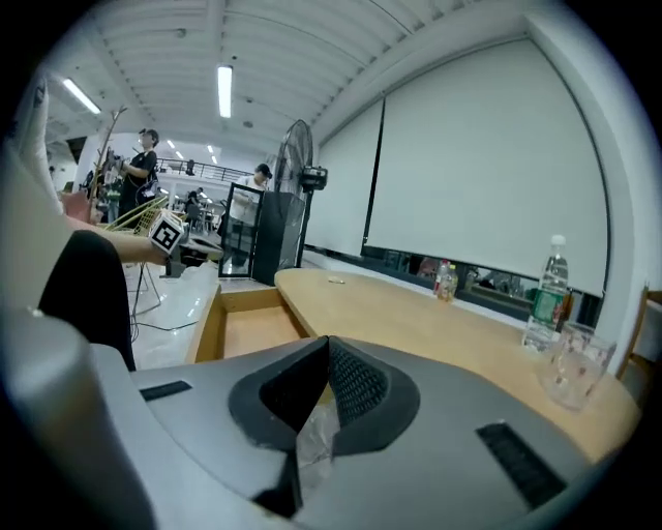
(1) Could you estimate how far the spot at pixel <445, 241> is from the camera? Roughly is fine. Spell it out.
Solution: Eight hundred seventy-eight millimetres
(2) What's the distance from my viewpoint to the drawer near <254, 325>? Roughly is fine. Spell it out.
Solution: Three hundred sixty-three millimetres
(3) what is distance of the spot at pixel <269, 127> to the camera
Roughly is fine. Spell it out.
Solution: Two thousand six hundred fifty millimetres
